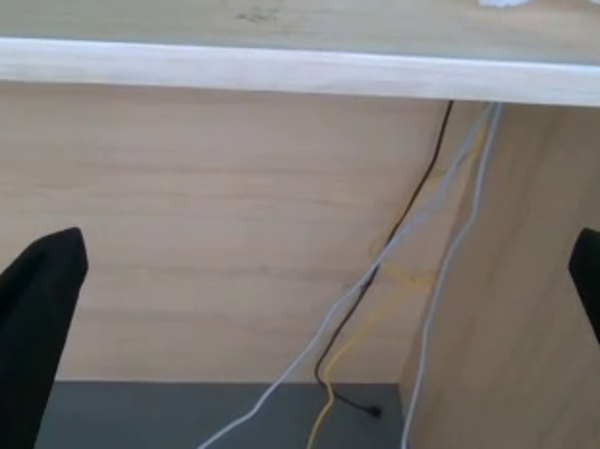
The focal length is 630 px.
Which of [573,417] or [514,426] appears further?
[514,426]

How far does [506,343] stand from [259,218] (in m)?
0.377

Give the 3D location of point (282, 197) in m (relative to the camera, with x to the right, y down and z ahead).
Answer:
(-0.027, -0.033, 0.895)

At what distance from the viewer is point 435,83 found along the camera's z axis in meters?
0.291

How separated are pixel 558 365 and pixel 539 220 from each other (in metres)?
0.154

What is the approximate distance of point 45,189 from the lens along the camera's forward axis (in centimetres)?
86.9

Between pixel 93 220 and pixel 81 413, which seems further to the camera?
pixel 81 413

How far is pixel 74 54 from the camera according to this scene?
0.893ft

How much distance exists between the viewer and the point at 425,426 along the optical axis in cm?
104.8

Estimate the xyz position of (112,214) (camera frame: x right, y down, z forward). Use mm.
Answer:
(-269, -10, 905)

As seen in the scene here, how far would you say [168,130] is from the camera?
2.670 feet

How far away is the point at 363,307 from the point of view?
3.469 ft

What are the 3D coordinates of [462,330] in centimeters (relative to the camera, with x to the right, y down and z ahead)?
(22.6, 15.3, 89.9)

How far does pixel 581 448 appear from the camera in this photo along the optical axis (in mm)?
602

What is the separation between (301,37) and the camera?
0.286m

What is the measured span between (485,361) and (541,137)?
302 mm

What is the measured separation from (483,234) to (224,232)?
363mm

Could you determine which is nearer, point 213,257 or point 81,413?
point 213,257

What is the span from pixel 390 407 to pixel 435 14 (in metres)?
0.982

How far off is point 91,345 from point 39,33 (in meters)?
0.930

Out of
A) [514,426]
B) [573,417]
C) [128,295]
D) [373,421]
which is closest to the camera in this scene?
[573,417]

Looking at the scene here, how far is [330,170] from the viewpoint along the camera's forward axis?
867 millimetres

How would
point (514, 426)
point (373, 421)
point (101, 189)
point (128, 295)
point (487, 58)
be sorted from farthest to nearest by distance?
point (373, 421)
point (128, 295)
point (101, 189)
point (514, 426)
point (487, 58)
